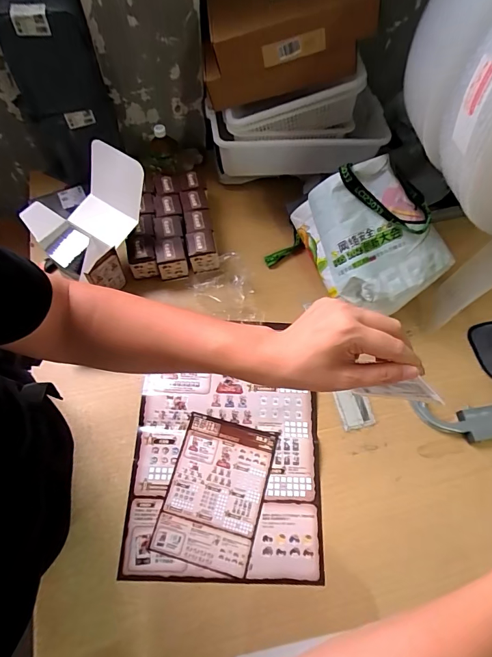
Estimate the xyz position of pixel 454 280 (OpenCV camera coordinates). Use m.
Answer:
(0.501, -0.114, 0.931)

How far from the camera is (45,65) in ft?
3.141

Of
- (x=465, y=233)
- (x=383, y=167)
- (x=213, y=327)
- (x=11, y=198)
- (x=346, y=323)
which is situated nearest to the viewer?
(x=346, y=323)

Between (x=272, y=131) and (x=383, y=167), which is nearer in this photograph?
(x=383, y=167)

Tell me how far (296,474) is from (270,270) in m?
0.559

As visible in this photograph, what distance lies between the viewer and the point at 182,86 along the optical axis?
115.8 centimetres

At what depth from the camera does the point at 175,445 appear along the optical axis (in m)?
0.905

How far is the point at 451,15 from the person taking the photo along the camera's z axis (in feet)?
1.984

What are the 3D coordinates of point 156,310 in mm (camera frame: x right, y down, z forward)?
(-100, -20, 434)

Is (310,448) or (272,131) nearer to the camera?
(310,448)

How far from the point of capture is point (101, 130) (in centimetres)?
114.0

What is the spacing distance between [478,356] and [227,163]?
86.6cm

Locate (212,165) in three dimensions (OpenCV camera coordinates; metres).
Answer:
(-0.114, -0.559, 1.331)

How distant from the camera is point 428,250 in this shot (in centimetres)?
97.5

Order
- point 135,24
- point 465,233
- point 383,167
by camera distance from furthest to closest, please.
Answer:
point 465,233 → point 135,24 → point 383,167

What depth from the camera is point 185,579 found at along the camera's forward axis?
2.605 ft

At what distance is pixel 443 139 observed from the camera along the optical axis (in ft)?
2.223

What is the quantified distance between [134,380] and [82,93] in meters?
0.784

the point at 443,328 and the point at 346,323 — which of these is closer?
the point at 346,323

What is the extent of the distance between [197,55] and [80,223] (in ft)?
1.889

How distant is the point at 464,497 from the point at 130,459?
776 mm

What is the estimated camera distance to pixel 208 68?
3.194 ft

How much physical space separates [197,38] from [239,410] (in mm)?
995
